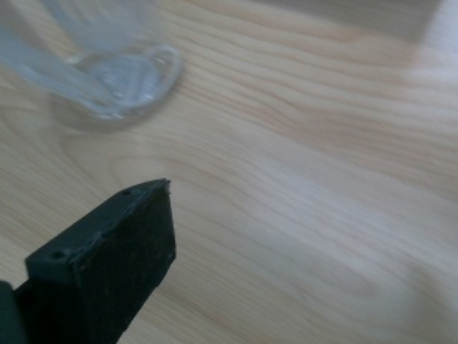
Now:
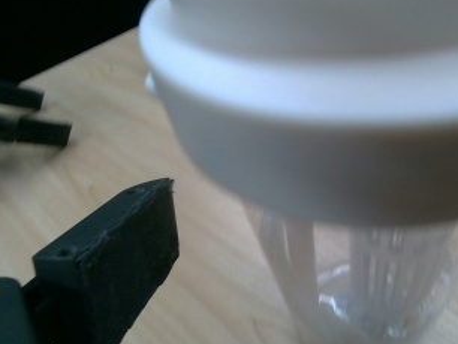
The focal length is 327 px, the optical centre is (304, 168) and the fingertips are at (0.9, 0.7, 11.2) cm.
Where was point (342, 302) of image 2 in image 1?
[112, 77]
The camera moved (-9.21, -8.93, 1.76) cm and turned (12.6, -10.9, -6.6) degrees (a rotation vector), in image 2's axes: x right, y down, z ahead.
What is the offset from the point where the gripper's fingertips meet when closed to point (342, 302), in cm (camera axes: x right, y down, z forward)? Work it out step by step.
In image 1: (112, 77)
Lens distortion: small
Without the rotation = (112, 77) rotated by (-12.6, 10.9, 6.6) degrees = (200, 140)
Disparity in y = 140 - 302 = -162 px
Pixels from centre = 140 - 168 = -28 px
Depth = (focal length × move down - pixels from centre × move ahead) / disparity = (327 × (-8.93) - (-28) × 1.76) / (-162) = (-2920.11 - (-49.28)) / (-162) = -2870.83 / (-162) = 17.7 cm
Right of the camera = (x - centre x) × depth / focal length = (342 - 304) × 17.7 / 327 = 2.1 cm
Down from the camera = (y - centre y) × depth / focal length = (302 - 168) × 17.7 / 327 = 7.3 cm
From the fingertips = (right, down, depth) - fingertips = (2.1, 7.3, 17.7) - (0.9, 0.7, 11.2) = (1.2, 6.6, 6.5) cm
Would closing now pinch that exact spot? no
